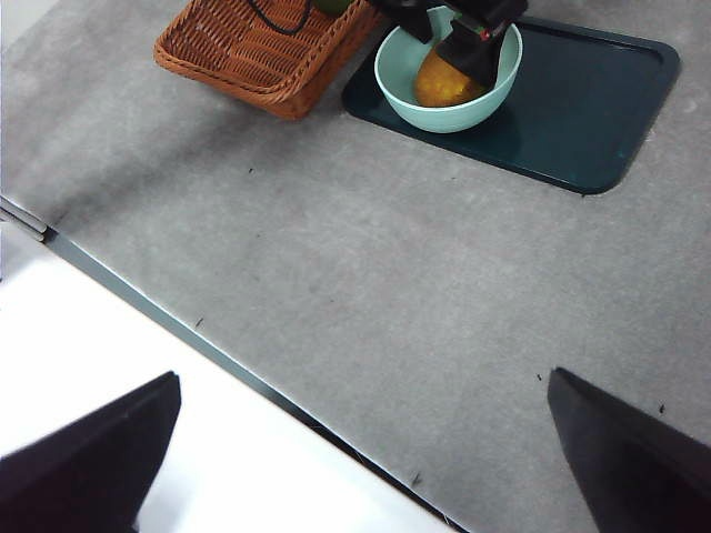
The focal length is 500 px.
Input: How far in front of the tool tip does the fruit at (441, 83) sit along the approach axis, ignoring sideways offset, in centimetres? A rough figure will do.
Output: About 34 cm, forward only.
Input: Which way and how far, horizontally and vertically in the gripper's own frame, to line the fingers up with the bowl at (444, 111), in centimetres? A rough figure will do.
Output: To line the gripper up with the bowl at (444, 111) in its own frame, it should move 6 cm to the right and 4 cm up.
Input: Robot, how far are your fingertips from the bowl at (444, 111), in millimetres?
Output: approx 313 mm
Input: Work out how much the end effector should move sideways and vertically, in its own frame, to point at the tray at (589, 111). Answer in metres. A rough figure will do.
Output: The in-plane displacement from the gripper axis to the tray at (589, 111) amounts to 0.19 m to the right and 0.04 m up.
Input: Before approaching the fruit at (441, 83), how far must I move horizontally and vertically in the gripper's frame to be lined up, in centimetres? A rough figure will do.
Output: Go 6 cm to the right and 6 cm up.
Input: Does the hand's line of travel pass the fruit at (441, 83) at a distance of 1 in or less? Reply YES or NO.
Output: NO
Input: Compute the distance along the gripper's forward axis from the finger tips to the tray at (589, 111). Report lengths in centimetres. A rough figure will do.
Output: 33 cm in the pointing direction.
